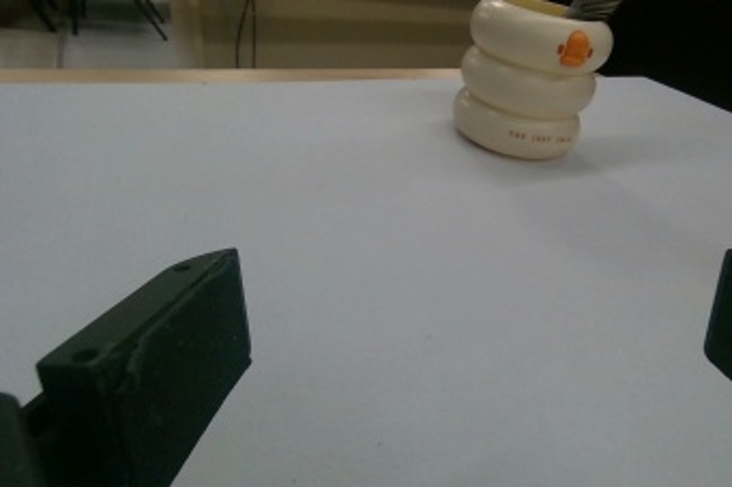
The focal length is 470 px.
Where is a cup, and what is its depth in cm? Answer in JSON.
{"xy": [535, 56], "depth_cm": 30.8}
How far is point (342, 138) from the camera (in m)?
0.336
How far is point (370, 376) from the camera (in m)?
0.173
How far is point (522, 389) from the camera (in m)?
0.180
